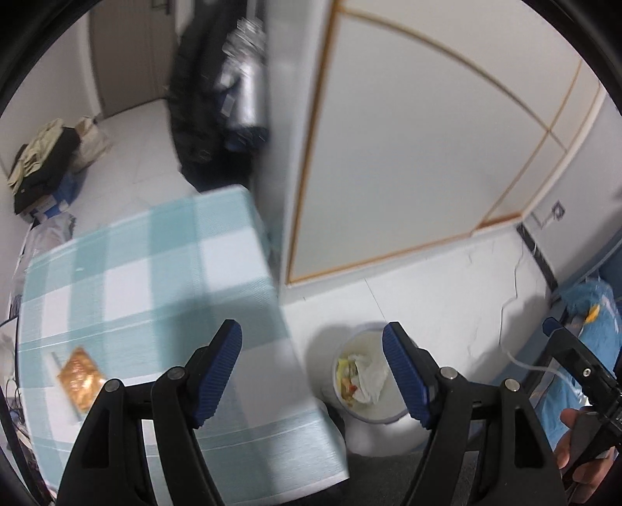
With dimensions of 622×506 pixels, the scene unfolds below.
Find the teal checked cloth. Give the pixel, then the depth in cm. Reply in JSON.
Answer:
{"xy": [156, 280], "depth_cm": 20.0}

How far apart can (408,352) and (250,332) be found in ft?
0.461

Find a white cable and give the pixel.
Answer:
[534,368]

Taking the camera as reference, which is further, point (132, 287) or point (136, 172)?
point (136, 172)

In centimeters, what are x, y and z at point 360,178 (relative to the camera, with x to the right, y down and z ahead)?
(6.8, -11.6, 30.1)

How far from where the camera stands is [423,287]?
2.131 feet

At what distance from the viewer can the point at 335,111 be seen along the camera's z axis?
20.6cm

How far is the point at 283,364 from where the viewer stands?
0.181 meters

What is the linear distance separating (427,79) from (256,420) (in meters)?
0.380

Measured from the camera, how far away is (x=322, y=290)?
23.31 inches

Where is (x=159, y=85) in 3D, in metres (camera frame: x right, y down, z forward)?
(-1.212, -1.440, 1.215)

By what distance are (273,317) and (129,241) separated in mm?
189

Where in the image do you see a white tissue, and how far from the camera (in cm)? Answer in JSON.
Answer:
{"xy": [373, 376], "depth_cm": 44.8}

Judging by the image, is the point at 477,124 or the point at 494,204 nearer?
the point at 477,124

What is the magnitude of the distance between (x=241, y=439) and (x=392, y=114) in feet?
1.163

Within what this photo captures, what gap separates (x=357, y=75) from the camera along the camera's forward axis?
17.5 centimetres

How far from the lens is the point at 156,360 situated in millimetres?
164

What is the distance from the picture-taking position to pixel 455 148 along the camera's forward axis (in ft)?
0.960

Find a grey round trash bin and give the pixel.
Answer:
[352, 343]

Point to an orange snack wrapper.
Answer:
[80, 380]

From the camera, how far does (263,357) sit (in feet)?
0.597

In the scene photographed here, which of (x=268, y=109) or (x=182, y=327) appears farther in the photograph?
(x=268, y=109)
